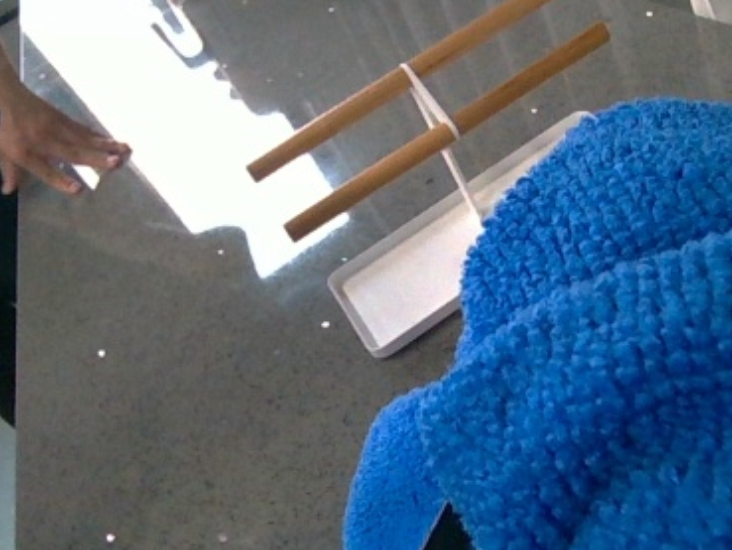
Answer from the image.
Q: What's the depth of point (203, 517) in this frame (cm)?
A: Its depth is about 51.4 centimeters.
Q: What's the depth of point (306, 451) in this frame (cm)?
A: Its depth is about 51.0 centimeters.
Q: What's the depth of point (237, 354) in this frame (cm)?
A: Its depth is about 62.3 centimeters.
